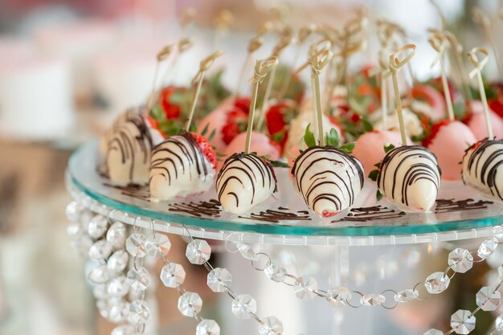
is the wooden skewer located at (394, 74) nearer to camera compared to the strawberry located at (280, 121)

yes

is point (139, 155) nearer to camera compared to point (321, 254)

yes

What depth does the camera see point (421, 177) at? No need to be exact.

489 mm or so.

Could you work out the distance between the strawberry located at (280, 121) and the wooden skewer located at (394, 74)? No need to be exact.

Just about 115 mm.

How far into the scene is point (406, 200), counting from the camera? No need to be exact.

494 mm, roughly.

